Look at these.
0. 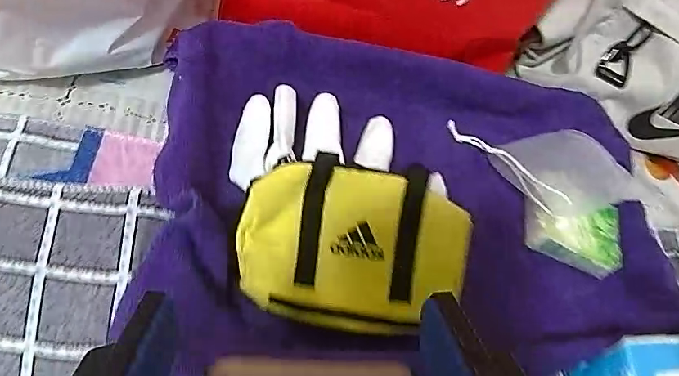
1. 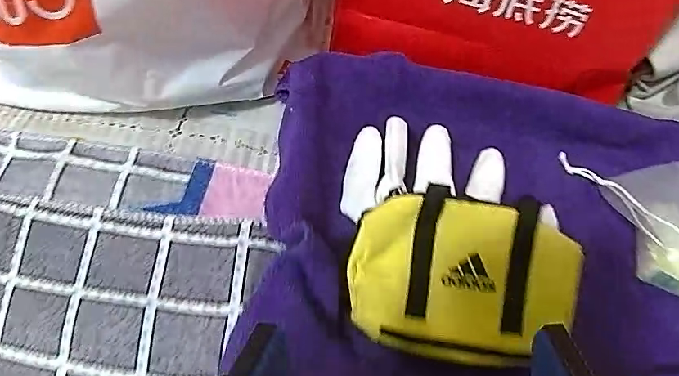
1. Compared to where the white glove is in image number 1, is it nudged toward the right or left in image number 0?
left
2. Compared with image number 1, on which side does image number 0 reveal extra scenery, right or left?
right
